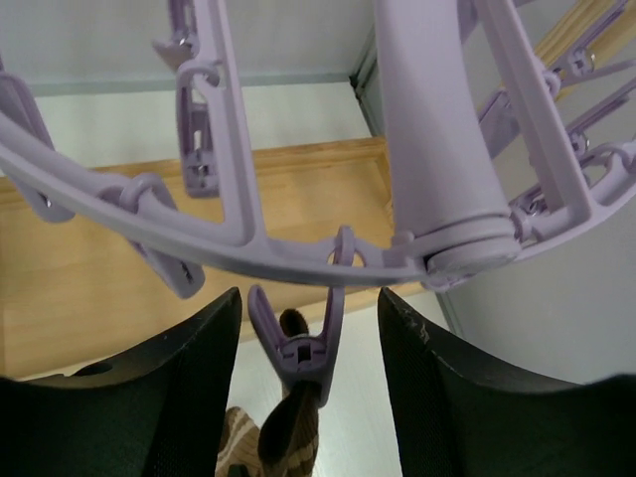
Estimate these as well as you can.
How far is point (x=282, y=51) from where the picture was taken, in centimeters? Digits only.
62.5
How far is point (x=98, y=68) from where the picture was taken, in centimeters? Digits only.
54.8
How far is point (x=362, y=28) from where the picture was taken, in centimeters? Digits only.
63.2
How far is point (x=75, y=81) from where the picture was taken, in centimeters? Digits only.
55.4
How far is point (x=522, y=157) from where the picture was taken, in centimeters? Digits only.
44.2
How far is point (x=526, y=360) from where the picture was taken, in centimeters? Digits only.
49.5
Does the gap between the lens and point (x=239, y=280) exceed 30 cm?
yes
